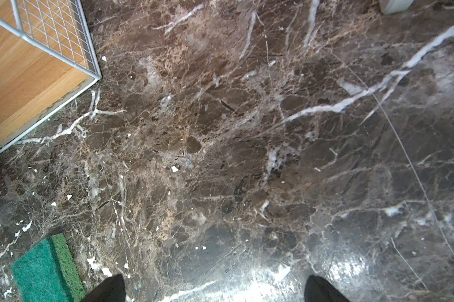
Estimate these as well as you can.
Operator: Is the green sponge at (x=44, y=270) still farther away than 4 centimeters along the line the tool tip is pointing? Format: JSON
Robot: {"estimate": true}
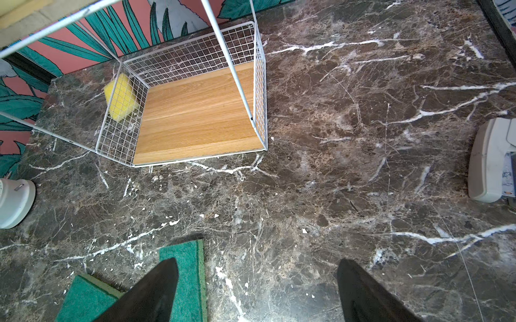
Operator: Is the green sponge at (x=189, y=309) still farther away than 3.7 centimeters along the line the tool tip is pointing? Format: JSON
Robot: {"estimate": true}
